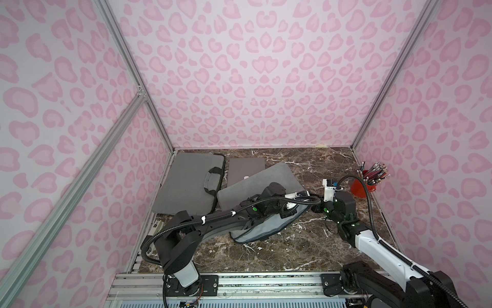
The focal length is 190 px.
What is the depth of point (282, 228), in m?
0.844
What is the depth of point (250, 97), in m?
1.018
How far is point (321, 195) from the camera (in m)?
0.787
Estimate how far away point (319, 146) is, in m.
1.271
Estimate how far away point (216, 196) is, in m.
0.986
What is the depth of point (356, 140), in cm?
121.4
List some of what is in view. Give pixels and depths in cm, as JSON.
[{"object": "pens bundle in cup", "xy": [372, 175], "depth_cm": 92.2}]
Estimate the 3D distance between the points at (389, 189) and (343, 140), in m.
0.405
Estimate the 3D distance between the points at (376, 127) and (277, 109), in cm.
55.6
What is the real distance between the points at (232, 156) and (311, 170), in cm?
48.5
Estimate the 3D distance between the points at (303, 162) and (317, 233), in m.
0.432
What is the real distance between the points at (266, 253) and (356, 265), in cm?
34.3
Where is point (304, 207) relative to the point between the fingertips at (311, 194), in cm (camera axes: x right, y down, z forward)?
-3.8, 5.0, -2.4
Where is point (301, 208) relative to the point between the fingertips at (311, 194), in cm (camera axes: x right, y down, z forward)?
-5.1, 5.6, -2.0
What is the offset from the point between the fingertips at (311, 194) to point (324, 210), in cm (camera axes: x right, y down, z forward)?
1.3, 4.4, -11.4
